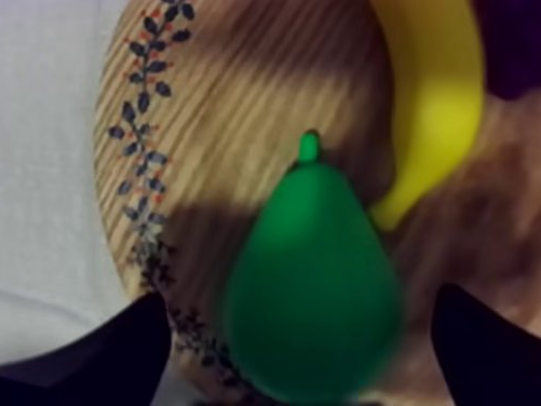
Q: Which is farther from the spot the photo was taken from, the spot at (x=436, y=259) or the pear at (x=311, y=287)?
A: The spot at (x=436, y=259)
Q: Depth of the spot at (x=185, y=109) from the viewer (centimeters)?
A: 15.8 centimeters
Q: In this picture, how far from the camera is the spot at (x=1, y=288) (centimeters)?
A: 19.5 centimeters
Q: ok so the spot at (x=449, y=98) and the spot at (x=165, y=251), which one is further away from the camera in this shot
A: The spot at (x=165, y=251)
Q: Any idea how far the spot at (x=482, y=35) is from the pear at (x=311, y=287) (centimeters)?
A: 10.4 centimeters
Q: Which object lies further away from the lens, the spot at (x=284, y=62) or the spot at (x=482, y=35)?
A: The spot at (x=284, y=62)
